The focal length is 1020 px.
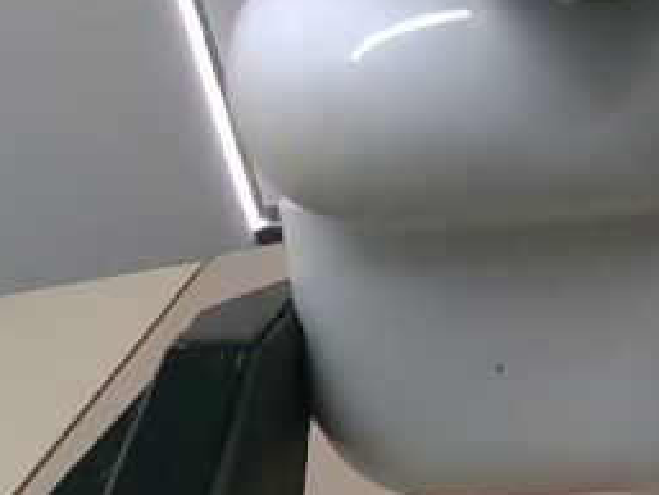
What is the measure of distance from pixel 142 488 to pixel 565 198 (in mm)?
36

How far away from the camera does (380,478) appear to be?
0.095 meters

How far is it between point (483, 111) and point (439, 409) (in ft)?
0.099

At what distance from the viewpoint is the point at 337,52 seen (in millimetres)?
72

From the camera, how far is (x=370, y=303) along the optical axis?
0.086 metres

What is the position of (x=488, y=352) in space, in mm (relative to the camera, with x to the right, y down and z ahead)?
(14, 9, 86)

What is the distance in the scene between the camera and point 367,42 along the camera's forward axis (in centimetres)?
7.1

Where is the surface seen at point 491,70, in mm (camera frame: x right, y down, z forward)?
(11, -12, 69)

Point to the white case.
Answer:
(567, 229)

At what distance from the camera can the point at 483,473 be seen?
90 millimetres

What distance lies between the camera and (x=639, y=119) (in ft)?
0.222

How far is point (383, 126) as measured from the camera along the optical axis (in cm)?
7.1

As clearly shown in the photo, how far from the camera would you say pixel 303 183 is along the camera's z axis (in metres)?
0.077
